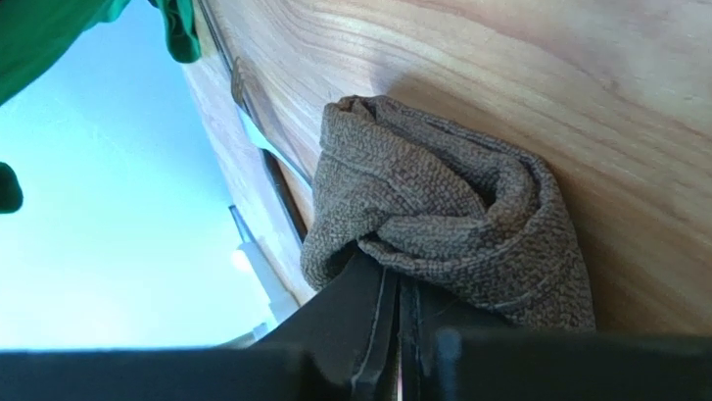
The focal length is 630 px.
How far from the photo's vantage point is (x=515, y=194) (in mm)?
100

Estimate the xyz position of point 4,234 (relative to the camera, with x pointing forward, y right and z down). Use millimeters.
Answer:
(766, -407, 38)

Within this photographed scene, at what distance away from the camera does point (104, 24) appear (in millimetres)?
668

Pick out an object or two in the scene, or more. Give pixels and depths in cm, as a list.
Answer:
- shirt [63, 2]: 36.7 cm

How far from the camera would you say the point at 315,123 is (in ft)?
0.776

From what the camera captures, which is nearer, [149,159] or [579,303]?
[579,303]

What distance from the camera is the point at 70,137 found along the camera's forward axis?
2.378ft

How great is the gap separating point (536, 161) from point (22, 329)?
897 millimetres

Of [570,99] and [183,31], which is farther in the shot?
[183,31]

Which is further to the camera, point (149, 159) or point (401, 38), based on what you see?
point (149, 159)

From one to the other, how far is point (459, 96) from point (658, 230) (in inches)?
1.94

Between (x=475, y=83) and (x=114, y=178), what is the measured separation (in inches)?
28.79

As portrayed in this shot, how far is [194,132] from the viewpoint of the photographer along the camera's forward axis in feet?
2.554

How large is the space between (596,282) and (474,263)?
0.023 metres

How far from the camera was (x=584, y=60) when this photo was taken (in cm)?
8.2

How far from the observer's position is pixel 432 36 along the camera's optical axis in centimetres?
12.0

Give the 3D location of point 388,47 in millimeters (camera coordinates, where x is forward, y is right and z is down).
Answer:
(142, 8, -35)

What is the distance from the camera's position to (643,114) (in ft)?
0.248
